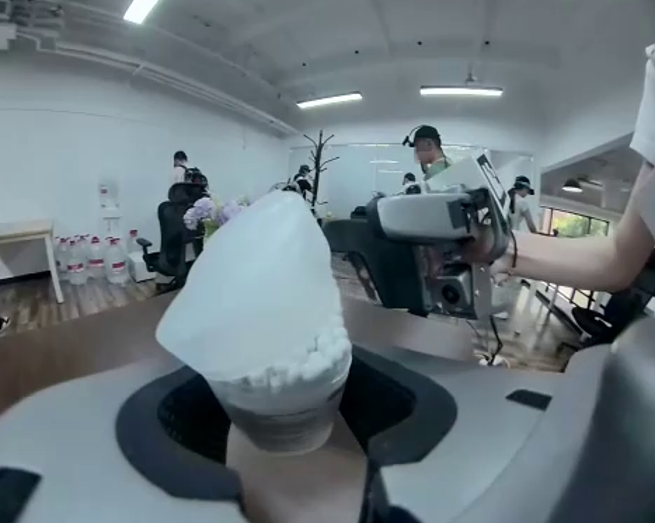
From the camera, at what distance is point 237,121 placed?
335.6cm

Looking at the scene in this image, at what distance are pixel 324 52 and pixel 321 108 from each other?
1.556 m

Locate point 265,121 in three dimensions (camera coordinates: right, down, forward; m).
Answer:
(-1.196, -2.942, 3.719)

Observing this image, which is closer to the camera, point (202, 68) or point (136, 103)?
point (136, 103)

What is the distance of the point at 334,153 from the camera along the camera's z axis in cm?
439.3

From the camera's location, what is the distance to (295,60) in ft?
9.394

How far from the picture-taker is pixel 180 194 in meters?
1.272

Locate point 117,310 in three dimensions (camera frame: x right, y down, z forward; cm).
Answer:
(-52.7, 14.6, 37.9)

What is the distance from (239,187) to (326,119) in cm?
258.3

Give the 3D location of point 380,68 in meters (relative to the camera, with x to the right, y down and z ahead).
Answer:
(1.123, -3.356, 2.915)

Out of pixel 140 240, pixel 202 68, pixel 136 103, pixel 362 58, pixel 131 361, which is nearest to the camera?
pixel 131 361

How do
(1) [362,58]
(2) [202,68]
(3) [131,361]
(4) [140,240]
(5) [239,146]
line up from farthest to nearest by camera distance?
(5) [239,146] → (1) [362,58] → (2) [202,68] → (4) [140,240] → (3) [131,361]

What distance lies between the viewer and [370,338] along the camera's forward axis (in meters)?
0.503

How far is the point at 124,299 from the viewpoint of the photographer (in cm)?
145.1

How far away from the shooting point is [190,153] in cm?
264.6

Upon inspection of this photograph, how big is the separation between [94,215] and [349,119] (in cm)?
498.6

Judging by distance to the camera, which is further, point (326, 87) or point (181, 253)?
point (326, 87)

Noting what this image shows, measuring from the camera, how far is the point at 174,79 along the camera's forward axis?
1.730 m

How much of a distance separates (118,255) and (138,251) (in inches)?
19.81

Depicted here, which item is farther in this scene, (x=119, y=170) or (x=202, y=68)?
(x=202, y=68)

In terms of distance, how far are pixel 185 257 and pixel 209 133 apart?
8.933 ft

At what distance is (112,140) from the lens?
1549 mm

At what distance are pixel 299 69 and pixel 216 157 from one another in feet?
8.064
